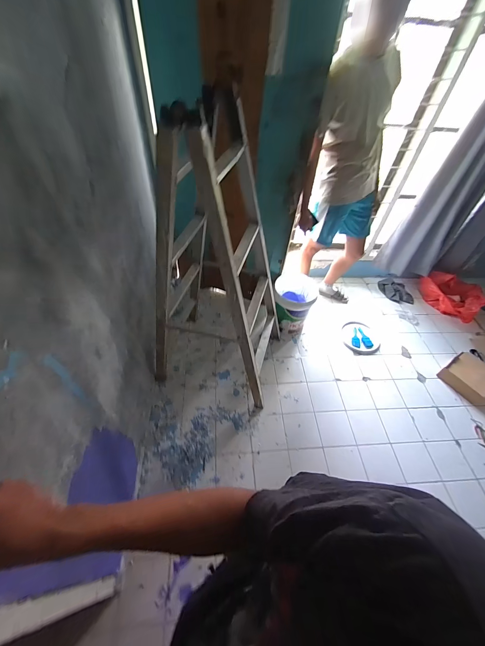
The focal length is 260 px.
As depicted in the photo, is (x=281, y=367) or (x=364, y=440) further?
(x=281, y=367)

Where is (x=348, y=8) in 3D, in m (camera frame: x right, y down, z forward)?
(0.569, -1.689, 1.400)

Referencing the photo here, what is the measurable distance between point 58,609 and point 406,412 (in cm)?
185.8

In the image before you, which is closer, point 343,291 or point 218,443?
point 218,443

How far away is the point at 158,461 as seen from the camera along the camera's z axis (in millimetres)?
1443

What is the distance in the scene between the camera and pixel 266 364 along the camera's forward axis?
1.828 meters

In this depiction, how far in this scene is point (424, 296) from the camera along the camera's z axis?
239.1 centimetres

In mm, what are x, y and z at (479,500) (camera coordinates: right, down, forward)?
(1290, 969, 1419)

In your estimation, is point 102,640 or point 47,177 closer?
point 47,177

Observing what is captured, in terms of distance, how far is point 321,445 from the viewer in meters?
1.530

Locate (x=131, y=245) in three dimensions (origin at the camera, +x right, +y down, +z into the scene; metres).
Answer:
(-0.551, -0.389, 1.300)

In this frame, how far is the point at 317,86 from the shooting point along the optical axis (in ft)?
3.916

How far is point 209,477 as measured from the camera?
4.605ft

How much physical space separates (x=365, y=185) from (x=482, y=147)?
0.967 meters

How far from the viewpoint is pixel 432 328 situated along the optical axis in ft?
7.231

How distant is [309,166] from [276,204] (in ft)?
0.896

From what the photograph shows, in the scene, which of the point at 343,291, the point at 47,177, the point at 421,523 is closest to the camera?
the point at 421,523

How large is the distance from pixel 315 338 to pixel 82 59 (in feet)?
6.168

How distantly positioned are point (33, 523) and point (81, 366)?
592mm

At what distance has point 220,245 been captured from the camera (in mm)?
883

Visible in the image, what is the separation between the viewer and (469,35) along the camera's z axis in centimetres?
150.9

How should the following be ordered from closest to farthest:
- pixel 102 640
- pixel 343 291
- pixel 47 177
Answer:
1. pixel 47 177
2. pixel 102 640
3. pixel 343 291

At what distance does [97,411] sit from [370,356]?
70.57 inches
